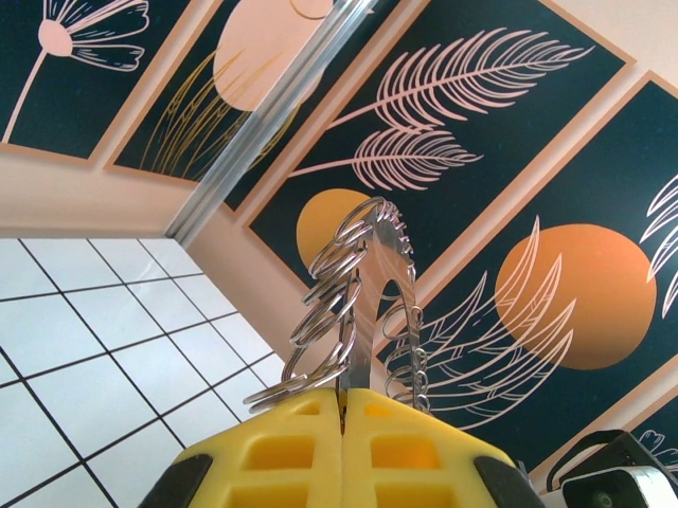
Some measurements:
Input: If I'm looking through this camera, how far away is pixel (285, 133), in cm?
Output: 80.2 cm.
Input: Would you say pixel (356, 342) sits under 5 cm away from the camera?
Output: No.
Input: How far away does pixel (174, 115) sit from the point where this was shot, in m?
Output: 0.635 m.
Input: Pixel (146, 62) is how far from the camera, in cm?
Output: 53.4 cm.
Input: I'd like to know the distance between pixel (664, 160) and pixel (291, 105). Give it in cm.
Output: 61.2 cm.
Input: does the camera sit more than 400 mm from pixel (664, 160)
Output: Yes.
